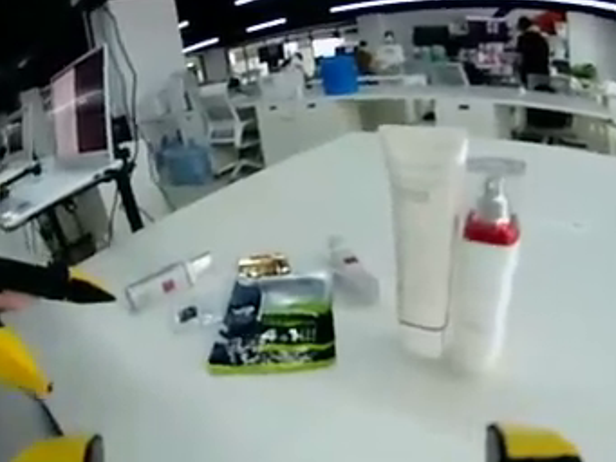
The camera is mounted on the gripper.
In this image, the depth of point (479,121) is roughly 214.1 centimeters.
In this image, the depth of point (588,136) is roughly 255.7 centimeters.
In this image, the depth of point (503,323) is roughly 24.5 centimeters.
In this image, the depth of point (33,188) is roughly 66.5 centimeters.
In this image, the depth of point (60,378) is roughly 31.2 centimeters.
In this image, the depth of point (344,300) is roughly 38.7 centimeters.
